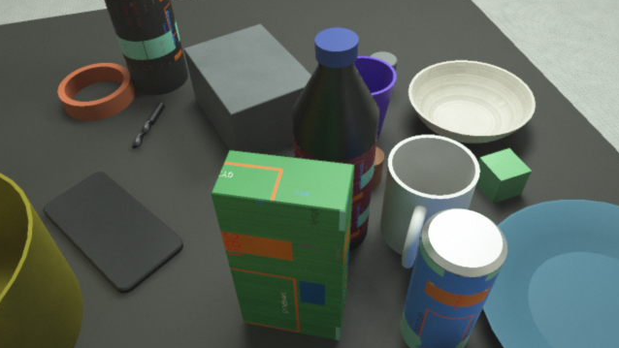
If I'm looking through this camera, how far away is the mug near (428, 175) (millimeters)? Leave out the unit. 490
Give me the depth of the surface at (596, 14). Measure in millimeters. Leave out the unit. 2217
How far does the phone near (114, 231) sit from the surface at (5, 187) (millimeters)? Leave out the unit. 112
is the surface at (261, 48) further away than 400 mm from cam Yes
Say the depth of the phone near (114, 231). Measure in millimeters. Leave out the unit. 490
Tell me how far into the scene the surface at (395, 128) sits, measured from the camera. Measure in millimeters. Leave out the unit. 597
